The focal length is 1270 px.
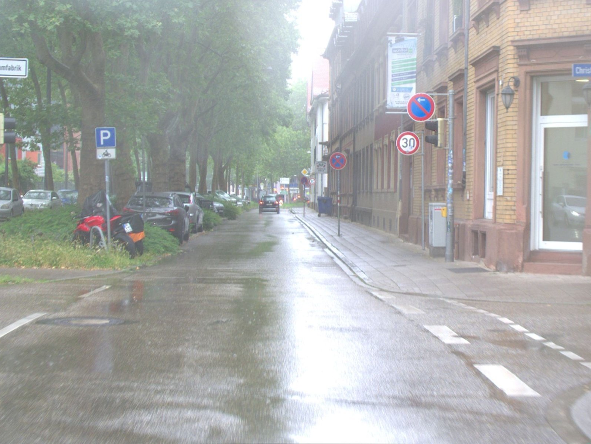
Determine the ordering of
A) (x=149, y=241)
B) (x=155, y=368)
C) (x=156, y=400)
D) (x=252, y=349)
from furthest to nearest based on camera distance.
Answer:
(x=149, y=241) → (x=252, y=349) → (x=155, y=368) → (x=156, y=400)

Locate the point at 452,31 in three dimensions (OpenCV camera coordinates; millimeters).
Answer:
(3881, -4659, 31205)

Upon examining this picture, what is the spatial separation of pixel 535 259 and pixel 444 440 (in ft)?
47.4

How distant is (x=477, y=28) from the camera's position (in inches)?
1069

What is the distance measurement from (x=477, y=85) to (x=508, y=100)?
142 inches

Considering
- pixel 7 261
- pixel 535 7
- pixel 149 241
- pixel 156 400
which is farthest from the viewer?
pixel 149 241

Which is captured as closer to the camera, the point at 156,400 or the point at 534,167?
the point at 156,400

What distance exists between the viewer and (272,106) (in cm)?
7841

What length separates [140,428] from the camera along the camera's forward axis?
7952mm

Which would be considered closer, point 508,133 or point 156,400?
point 156,400

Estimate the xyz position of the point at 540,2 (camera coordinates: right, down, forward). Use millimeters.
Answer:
(4227, -3754, 21764)

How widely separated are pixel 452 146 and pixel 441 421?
76.4 ft

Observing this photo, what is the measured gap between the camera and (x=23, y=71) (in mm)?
23828

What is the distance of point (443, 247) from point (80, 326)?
9.63 m

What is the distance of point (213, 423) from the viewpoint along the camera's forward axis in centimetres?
809

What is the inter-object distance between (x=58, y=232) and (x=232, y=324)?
15991mm

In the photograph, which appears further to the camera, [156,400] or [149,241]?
[149,241]

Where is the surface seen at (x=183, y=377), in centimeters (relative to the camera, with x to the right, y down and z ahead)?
(-88, 121, 993)

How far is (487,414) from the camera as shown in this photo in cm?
869

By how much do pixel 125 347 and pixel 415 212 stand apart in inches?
564

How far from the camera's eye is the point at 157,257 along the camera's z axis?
95.9 feet

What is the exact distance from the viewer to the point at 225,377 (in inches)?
394

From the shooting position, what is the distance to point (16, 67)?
23.9 m
